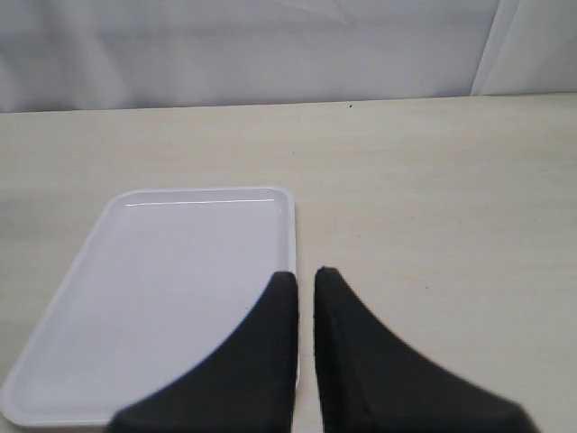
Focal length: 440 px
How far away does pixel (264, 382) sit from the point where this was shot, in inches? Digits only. 2.5
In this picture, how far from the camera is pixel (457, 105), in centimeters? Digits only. 69.6
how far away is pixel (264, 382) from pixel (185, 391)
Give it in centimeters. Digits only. 1.1
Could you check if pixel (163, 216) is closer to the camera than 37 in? Yep
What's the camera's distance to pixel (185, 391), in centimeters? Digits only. 6.1
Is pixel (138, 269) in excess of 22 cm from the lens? Yep
